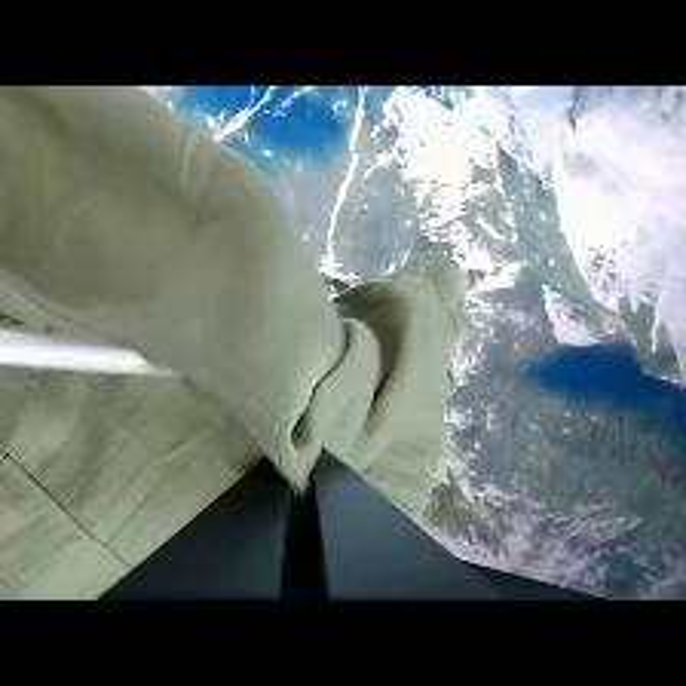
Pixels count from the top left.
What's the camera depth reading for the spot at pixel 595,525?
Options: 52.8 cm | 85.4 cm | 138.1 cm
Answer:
52.8 cm
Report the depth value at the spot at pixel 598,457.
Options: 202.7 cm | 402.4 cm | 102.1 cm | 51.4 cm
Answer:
51.4 cm
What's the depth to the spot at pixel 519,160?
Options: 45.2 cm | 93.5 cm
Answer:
45.2 cm
